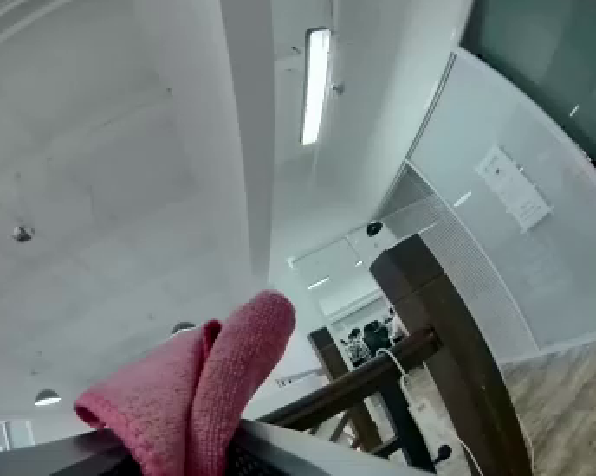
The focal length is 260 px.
Prompt: is point (111, 113) behind point (47, 357) depth-wise
Return a boolean.
Response: false

Prompt: how far away is point (11, 125) from the camera in this shot
Response: 1.28 m

Prompt: Point (64, 109) — depth?
Response: 1.58 m

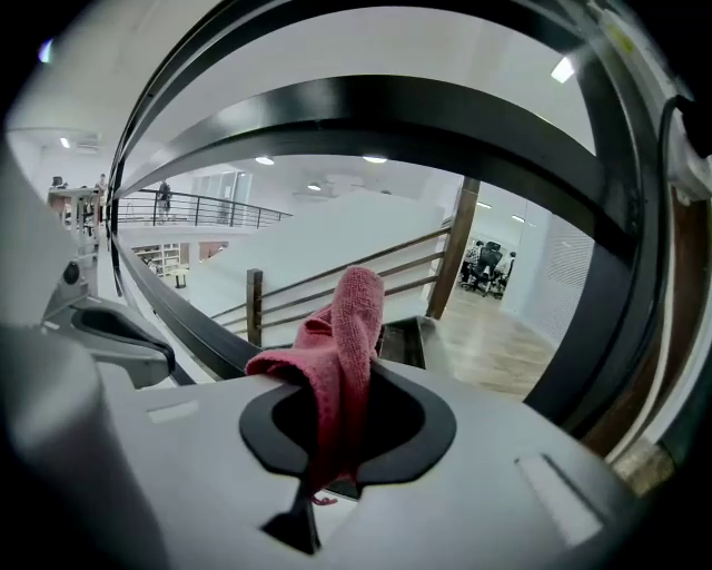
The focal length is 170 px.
Prompt: is point (201, 281) behind point (313, 236) depth-wise
Return a boolean.
Response: true

Prompt: how far away is point (445, 340) from the camera in this shot
Response: 1.00 m

Prompt: Point (385, 258) — depth?
Response: 1.37 m

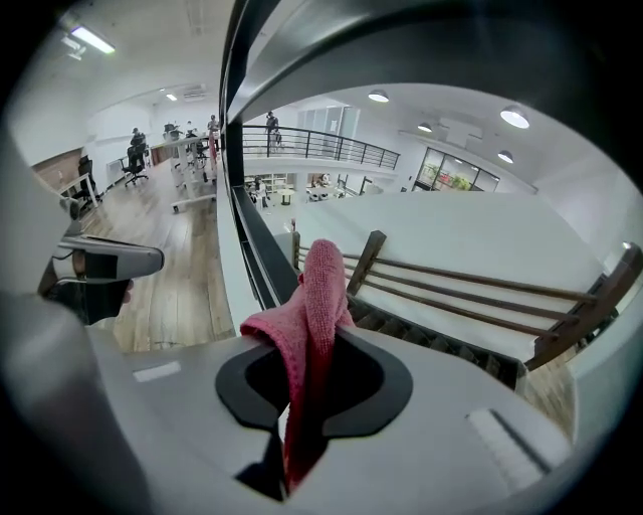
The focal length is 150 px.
Prompt: is point (427, 215) behind point (380, 313) depth-wise
Return a boolean.
Response: false

Prompt: how far away is the staircase at (442, 343) from the camera in this shot
Response: 1.03 m

Prompt: Point (299, 188) — depth?
Response: 4.88 m

